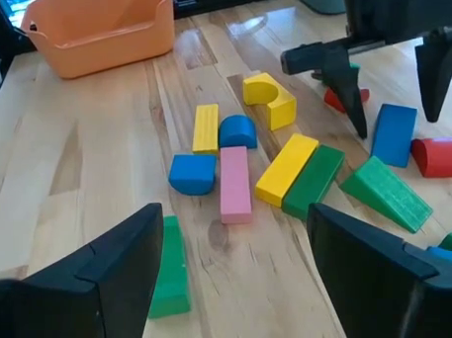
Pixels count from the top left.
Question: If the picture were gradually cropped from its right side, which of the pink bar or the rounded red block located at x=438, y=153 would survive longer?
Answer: the pink bar

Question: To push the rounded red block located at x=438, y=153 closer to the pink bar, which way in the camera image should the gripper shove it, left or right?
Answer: left

